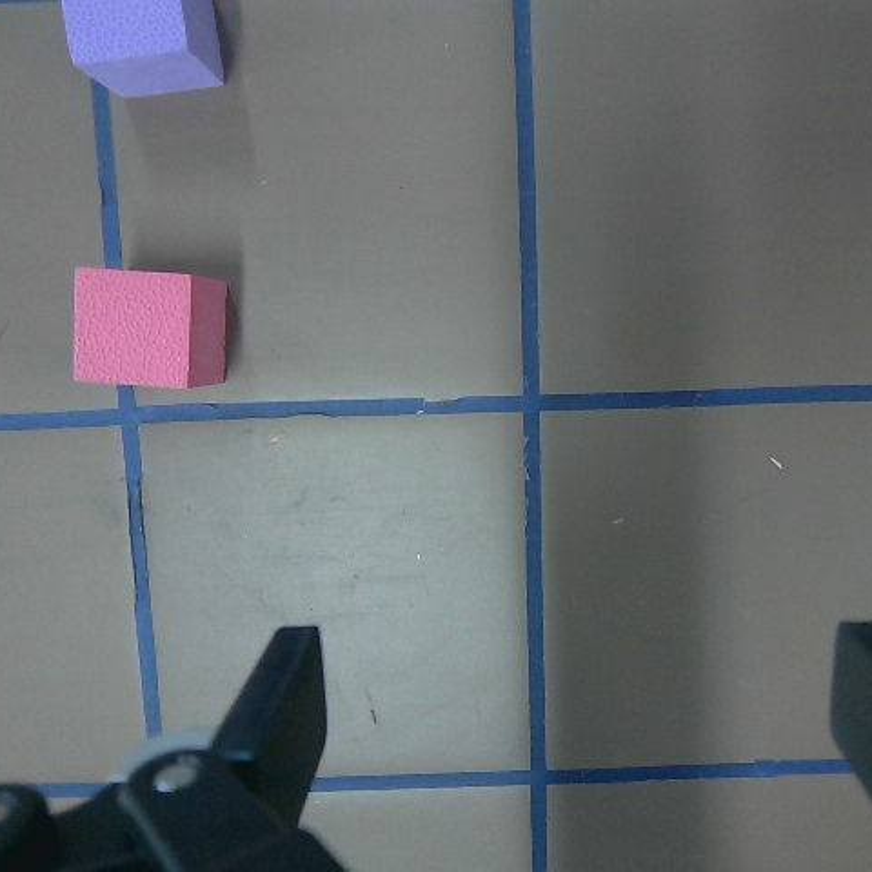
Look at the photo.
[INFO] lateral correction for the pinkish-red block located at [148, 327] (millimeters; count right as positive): -209
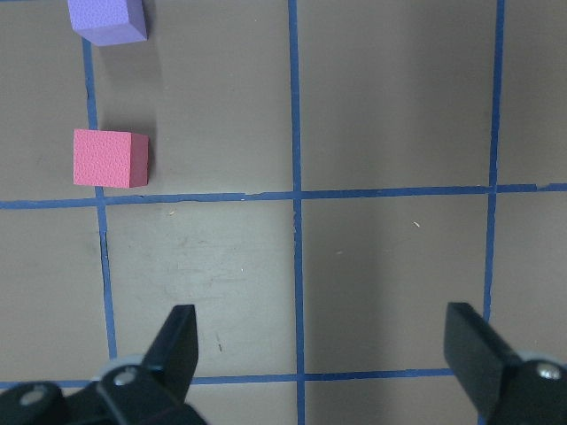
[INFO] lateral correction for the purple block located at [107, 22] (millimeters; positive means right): -203
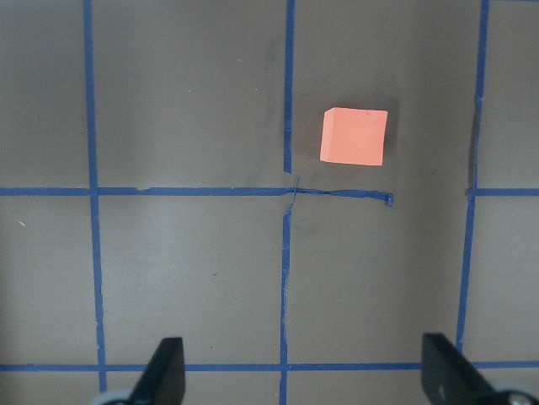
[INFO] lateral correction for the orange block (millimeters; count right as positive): 74
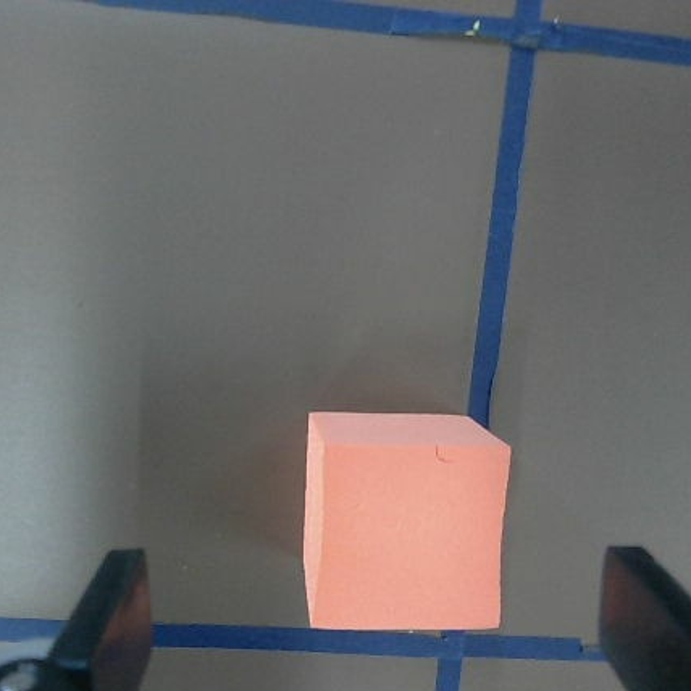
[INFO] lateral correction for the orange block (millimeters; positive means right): 14
